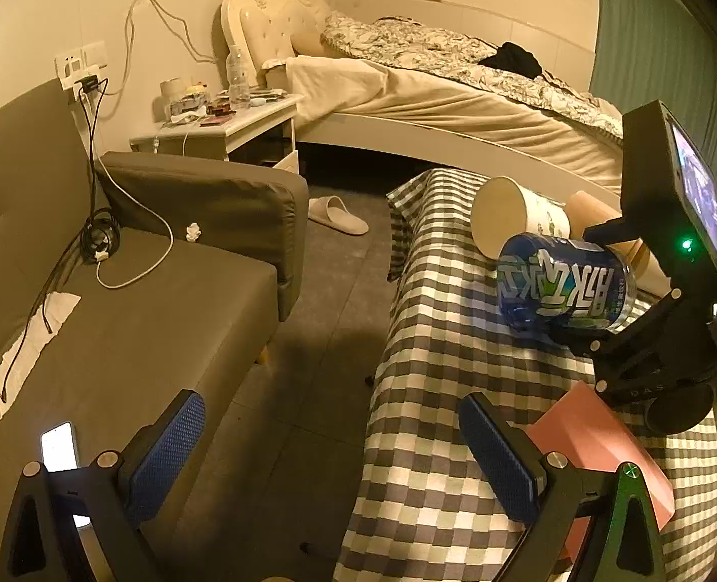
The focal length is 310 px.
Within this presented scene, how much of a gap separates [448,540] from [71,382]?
53.7 centimetres

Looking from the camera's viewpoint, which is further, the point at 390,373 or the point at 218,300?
the point at 218,300

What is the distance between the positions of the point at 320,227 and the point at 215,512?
96.3cm

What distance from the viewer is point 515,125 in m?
0.908

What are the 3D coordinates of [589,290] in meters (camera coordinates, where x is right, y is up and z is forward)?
(0.150, 0.003, 0.161)

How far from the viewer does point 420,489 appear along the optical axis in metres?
0.129

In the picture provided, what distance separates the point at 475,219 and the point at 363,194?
111.8 cm

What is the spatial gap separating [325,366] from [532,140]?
3.448ft

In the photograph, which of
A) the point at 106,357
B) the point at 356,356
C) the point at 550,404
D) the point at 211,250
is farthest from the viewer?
the point at 356,356

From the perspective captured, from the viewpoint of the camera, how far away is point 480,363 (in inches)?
7.26

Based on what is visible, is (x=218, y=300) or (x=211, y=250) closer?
(x=218, y=300)

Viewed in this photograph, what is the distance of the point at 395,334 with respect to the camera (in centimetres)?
21.0

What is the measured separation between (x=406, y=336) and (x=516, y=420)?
8.9 centimetres

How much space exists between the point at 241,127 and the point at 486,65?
1305 mm

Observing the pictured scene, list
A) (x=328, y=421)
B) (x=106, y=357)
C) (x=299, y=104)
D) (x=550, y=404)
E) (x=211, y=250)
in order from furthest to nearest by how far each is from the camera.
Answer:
(x=299, y=104) > (x=328, y=421) > (x=211, y=250) > (x=106, y=357) > (x=550, y=404)

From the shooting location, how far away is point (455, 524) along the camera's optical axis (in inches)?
4.56

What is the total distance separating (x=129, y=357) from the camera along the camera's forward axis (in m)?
0.372

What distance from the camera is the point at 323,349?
763 mm

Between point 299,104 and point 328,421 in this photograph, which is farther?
point 299,104

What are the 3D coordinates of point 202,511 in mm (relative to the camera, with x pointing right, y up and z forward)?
(-302, -438, 446)

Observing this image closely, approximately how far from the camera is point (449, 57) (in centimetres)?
110.2

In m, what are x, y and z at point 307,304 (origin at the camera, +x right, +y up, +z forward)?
(-0.143, -0.039, 0.860)

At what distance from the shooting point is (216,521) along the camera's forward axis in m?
0.440
